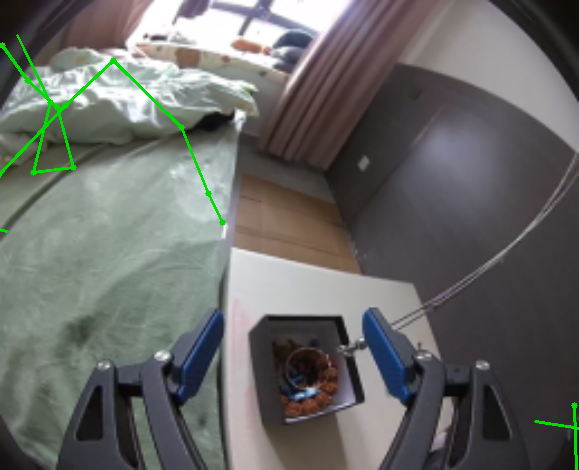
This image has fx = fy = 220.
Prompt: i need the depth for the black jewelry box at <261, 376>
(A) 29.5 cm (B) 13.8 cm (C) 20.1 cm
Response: C

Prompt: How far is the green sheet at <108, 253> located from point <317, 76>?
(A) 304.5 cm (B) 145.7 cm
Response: B

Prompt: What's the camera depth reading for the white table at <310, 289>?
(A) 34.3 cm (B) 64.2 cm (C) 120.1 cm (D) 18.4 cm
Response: A

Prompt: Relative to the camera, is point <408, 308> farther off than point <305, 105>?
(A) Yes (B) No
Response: B

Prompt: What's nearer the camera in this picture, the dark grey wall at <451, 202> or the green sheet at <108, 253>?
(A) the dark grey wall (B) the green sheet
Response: B

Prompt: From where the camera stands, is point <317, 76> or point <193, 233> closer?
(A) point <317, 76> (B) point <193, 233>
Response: B

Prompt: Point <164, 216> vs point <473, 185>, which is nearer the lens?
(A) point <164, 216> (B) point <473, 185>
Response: A

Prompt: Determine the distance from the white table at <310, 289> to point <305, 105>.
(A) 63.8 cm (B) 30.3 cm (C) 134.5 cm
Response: C

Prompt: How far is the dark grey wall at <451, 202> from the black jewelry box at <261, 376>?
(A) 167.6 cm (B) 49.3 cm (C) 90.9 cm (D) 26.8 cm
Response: C

